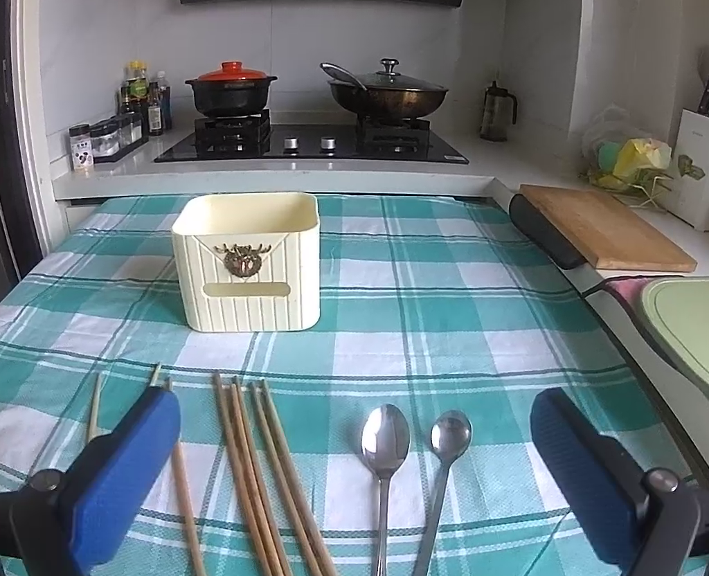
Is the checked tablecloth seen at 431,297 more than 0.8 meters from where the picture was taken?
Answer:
no
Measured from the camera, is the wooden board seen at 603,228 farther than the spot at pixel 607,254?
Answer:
yes
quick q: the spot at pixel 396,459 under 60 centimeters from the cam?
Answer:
yes
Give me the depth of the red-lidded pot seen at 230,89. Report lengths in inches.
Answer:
38.3 inches
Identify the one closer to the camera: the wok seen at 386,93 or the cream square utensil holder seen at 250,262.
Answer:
the cream square utensil holder
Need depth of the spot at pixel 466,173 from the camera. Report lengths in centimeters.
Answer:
89.4 centimeters
